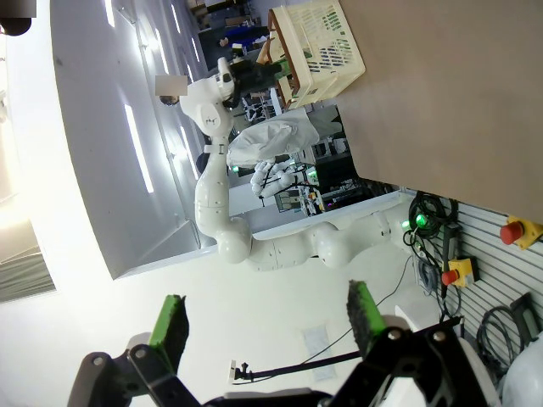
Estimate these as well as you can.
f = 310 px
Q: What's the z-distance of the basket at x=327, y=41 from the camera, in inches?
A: 29.0 in
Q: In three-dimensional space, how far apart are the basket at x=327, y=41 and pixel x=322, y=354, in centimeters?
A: 202.1 cm
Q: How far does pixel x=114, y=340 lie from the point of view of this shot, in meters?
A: 2.122 m
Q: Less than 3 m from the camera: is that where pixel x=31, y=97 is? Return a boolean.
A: true
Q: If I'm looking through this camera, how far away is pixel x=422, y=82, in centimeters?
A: 52.6 cm
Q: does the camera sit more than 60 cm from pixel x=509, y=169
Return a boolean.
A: false
